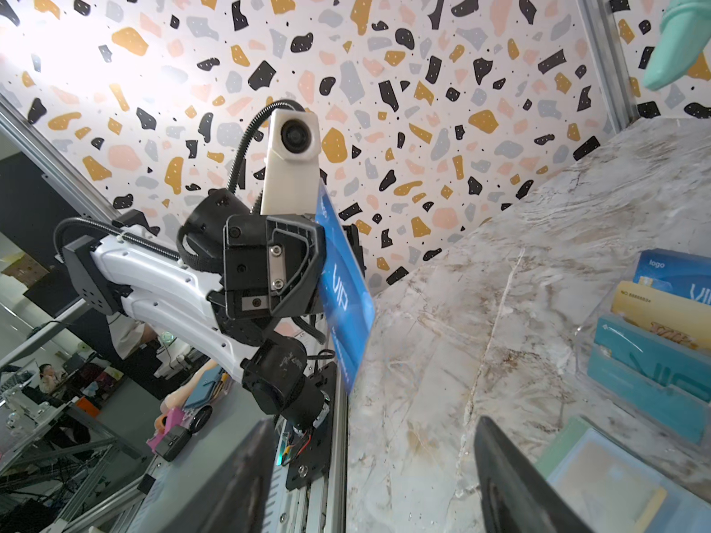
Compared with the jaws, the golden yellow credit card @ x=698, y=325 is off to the right.
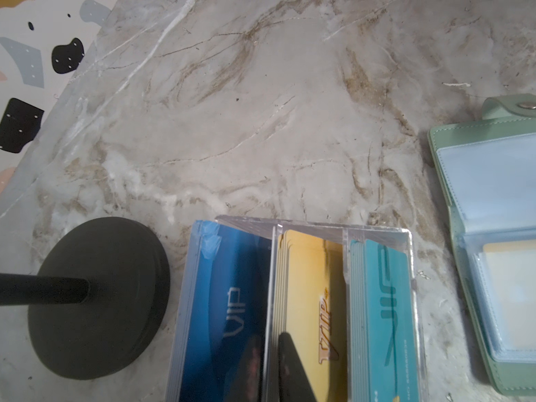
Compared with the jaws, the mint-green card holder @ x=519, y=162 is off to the right.
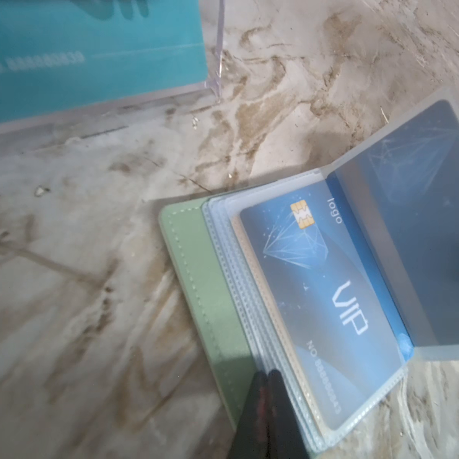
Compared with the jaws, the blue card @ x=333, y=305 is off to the right.
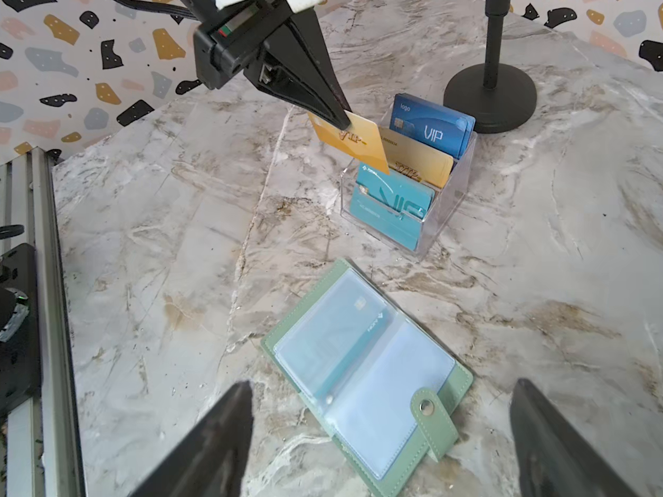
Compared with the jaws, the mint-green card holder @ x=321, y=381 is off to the left.
